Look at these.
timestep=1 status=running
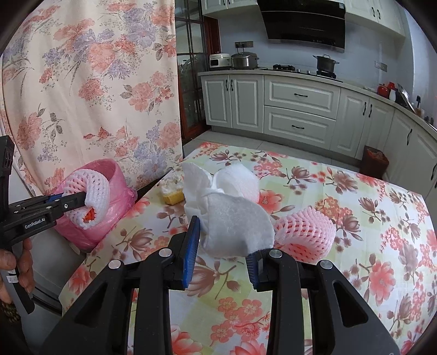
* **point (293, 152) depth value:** 159 cm
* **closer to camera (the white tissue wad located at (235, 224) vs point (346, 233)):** the white tissue wad located at (235, 224)
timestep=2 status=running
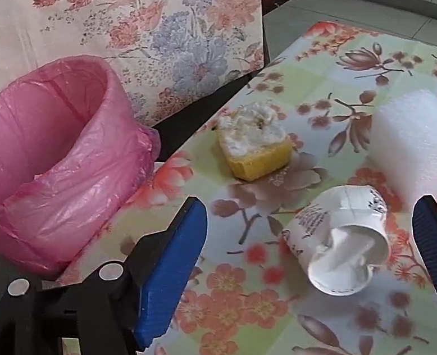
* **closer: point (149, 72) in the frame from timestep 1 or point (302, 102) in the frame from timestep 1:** point (149, 72) in the frame from timestep 1
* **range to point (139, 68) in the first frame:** 46 cm
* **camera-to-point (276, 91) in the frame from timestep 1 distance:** 138 cm
